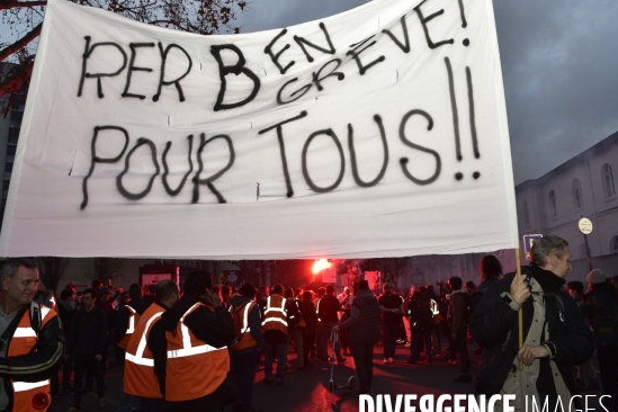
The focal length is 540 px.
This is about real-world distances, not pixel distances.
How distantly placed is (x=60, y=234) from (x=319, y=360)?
12921 millimetres

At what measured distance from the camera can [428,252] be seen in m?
2.93

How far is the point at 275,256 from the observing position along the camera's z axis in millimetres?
3130

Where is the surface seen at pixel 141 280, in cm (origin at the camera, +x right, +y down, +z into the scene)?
(-737, 329, 2399)

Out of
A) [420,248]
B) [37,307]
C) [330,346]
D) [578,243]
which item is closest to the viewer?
[420,248]

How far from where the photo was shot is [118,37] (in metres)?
3.68

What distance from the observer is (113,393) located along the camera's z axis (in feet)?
35.0

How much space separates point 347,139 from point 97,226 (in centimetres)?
159

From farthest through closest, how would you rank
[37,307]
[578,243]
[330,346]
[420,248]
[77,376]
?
[578,243]
[330,346]
[77,376]
[37,307]
[420,248]

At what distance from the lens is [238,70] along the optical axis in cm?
368

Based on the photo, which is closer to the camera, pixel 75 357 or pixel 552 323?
pixel 552 323

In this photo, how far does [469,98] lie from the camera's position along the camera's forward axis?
3.15 metres

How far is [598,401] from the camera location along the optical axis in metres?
7.86

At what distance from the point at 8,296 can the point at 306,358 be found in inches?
450

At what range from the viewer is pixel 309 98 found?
347cm

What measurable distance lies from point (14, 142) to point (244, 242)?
260ft

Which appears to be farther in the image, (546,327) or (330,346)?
(330,346)

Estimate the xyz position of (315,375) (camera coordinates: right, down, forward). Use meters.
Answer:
(0.15, 3.77, 12.12)

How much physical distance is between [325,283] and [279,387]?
15816mm

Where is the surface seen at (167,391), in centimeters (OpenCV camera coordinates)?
(-105, 137, 403)

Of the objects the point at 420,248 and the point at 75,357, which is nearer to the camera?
the point at 420,248

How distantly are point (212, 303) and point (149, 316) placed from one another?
106 cm

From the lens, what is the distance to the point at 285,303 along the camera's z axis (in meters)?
11.8
